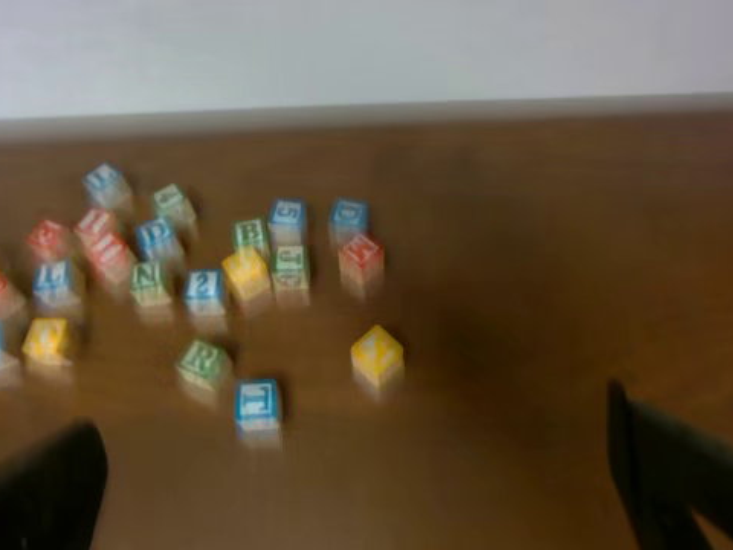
How far from the surface at (353, 317) is the surface at (442, 482)?
A. 12in
B. 6in
B
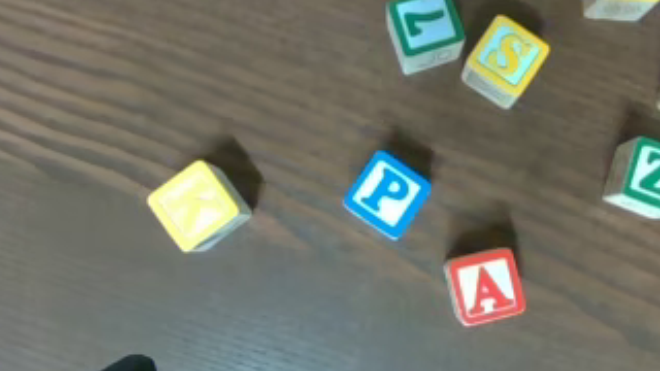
How far from the surface at (199, 225) is the surface at (392, 188)?
A. 2in
B. 3in
B
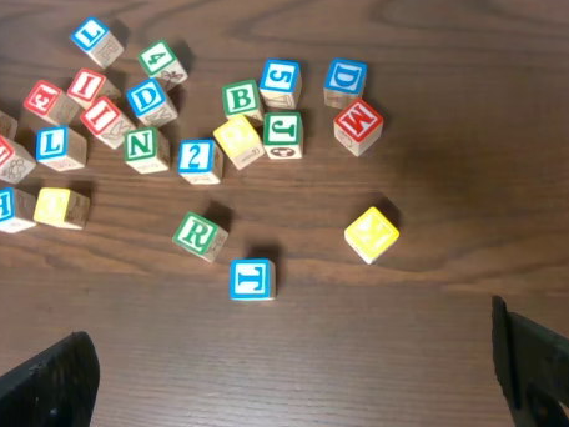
How far from the surface at (391, 345) is the surface at (8, 390)?
A. 11in
B. 6in
A
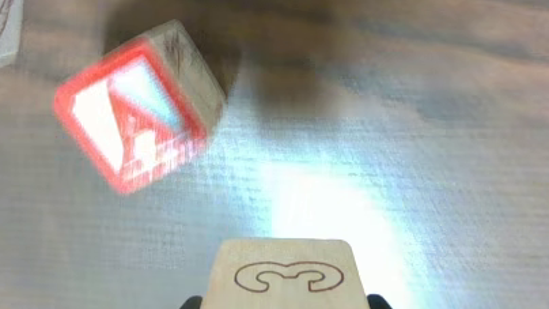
How far from the surface at (373, 135) is the surface at (14, 185)?
A. 5in
B. 3in
C. 7in
D. 2in
A
